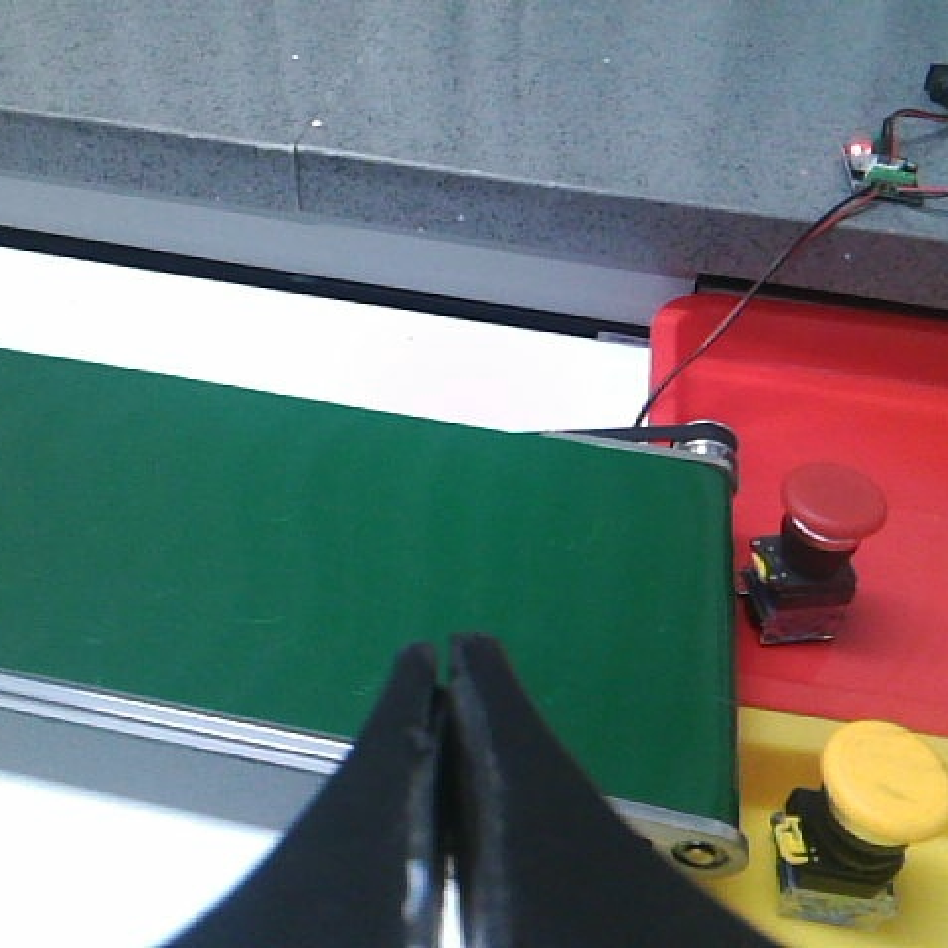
Turn the image a quarter turn anticlockwise: which of the yellow button at (889,789) or the red button at (832,502) is then nearer the left-hand edge? -> The red button
If the picture loses rows of pixels from its bottom, does the yellow button at (889,789) outlast the red button at (832,502)? -> No
Pushing it toward the image centre, which direction does the yellow button at (889,789) go: left or right? -> Left
